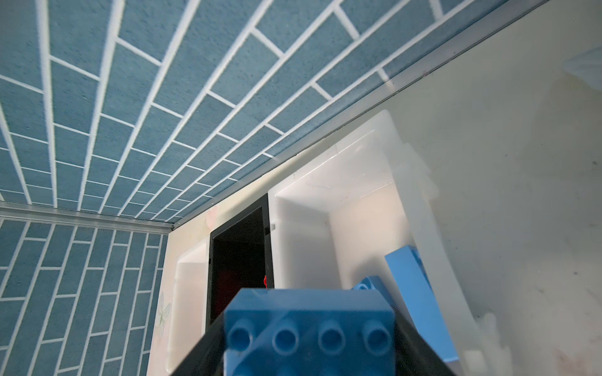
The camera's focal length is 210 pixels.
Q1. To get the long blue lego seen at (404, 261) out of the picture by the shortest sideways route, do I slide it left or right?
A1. right

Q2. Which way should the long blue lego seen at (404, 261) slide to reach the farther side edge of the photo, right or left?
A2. left

